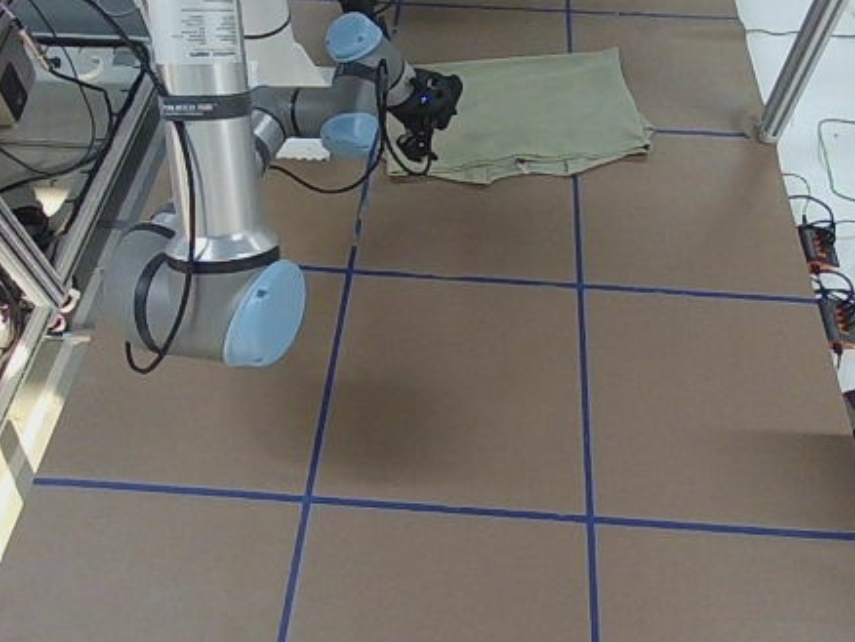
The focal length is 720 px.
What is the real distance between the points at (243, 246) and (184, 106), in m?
0.143
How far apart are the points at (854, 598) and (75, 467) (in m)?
1.088
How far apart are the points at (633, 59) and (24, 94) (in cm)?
212.9
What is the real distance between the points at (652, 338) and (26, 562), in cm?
97.3
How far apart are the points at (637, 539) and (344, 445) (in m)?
0.435
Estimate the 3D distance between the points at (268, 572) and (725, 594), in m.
0.605
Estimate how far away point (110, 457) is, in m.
1.057
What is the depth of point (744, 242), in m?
1.293
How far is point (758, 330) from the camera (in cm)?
118.7
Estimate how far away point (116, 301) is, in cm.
76.6
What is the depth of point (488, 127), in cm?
144.9
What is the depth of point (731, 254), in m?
1.276
